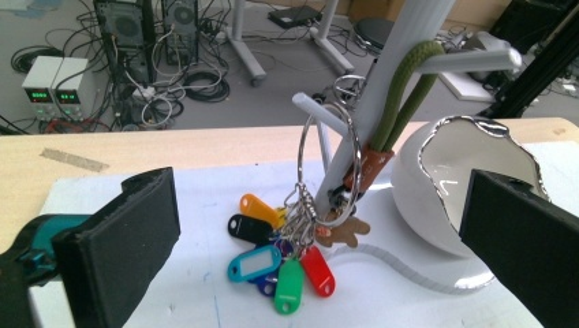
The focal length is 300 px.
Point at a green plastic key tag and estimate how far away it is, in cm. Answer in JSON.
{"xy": [290, 278], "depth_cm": 24.5}
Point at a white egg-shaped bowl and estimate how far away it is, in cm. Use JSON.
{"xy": [460, 144], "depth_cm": 31.0}
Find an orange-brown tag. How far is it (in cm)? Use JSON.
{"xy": [374, 159], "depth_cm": 17.9}
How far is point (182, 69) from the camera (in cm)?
147.3
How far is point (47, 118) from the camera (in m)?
1.09
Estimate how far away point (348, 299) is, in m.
0.26
